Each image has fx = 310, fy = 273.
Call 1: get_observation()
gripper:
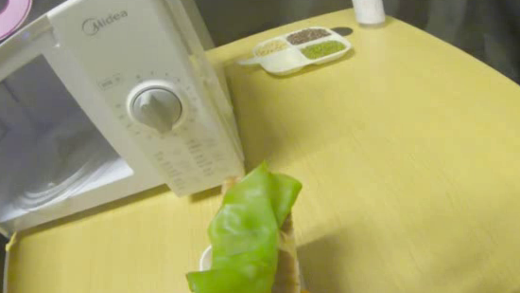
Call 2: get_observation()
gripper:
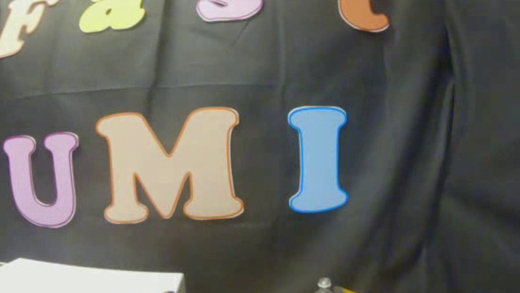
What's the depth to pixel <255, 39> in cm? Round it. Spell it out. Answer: eighty centimetres
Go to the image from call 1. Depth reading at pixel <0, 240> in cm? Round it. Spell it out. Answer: thirty-two centimetres
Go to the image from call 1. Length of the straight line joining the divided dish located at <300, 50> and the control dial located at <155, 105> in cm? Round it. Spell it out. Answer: thirty-seven centimetres
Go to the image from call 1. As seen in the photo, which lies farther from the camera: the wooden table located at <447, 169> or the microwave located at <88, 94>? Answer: the wooden table
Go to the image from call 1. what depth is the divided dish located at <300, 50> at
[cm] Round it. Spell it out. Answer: fifty-two centimetres
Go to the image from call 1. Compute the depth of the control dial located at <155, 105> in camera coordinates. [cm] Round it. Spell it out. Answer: twenty-three centimetres
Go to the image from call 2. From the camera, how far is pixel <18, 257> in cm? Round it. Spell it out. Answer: seventy centimetres
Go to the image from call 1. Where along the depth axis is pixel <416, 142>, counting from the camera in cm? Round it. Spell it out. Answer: thirty-one centimetres
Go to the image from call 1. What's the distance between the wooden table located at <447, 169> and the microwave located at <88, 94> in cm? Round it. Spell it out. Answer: thirty-five centimetres
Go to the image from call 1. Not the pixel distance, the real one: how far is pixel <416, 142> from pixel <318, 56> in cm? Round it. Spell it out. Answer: twenty-six centimetres
